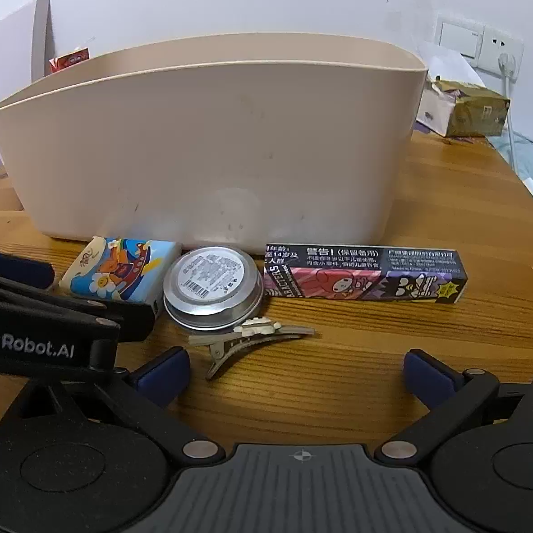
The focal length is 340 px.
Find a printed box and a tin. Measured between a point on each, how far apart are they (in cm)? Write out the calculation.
Printed box: pixel (365, 279), depth ≈ 17.0 cm
Tin: pixel (212, 285), depth ≈ 16.3 cm
Offset across the image ≈ 7.7 cm
Depth offset = 17.0 − 16.3 = 0.7 cm
Distance = √(offset across the image² + depth offset²) = √(7.7² + 0.7²) = 7.7 cm
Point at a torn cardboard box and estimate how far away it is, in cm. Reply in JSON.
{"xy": [467, 107], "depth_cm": 35.7}
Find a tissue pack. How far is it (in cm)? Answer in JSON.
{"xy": [120, 274], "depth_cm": 16.3}
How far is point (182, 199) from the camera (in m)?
0.164
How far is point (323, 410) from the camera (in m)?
0.139
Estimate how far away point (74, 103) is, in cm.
12.0
